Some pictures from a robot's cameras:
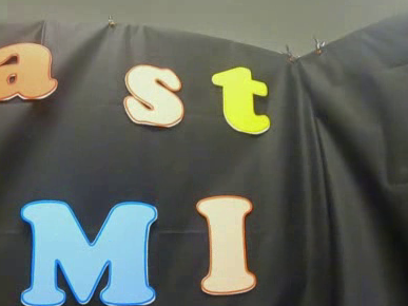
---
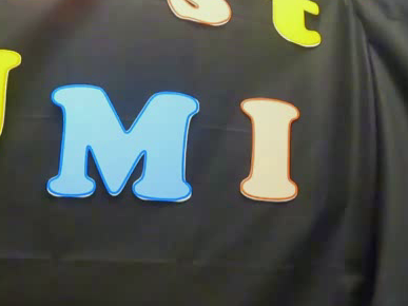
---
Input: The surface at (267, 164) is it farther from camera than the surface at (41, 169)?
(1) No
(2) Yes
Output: 2
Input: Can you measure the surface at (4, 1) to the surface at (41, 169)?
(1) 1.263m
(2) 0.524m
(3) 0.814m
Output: 2
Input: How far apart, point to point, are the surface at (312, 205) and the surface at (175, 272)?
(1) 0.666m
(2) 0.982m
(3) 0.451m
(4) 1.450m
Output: 3
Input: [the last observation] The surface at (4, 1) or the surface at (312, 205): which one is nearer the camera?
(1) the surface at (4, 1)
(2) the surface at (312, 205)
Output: 1
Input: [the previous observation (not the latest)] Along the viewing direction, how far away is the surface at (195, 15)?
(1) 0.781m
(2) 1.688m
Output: 2
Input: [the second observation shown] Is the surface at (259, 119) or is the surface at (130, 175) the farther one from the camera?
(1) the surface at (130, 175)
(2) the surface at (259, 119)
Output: 2
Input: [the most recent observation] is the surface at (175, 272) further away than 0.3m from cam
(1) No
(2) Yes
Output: 2
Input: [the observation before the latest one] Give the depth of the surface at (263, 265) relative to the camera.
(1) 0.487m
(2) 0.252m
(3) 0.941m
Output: 3
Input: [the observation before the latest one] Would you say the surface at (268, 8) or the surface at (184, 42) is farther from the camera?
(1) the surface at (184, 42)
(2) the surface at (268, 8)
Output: 2
